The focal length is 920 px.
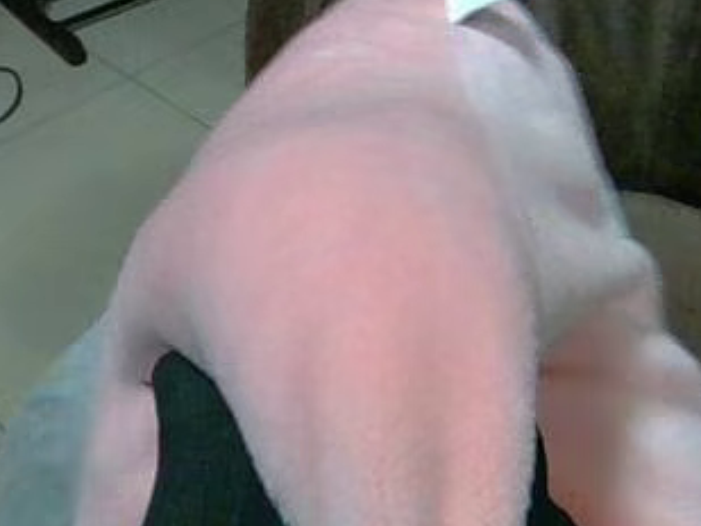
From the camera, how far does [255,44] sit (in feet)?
2.242

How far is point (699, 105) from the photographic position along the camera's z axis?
70.6cm

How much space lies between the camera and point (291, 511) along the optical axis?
60 millimetres

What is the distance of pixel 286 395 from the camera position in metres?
0.063

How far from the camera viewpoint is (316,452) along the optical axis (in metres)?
0.061

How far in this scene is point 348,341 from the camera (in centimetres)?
6.5
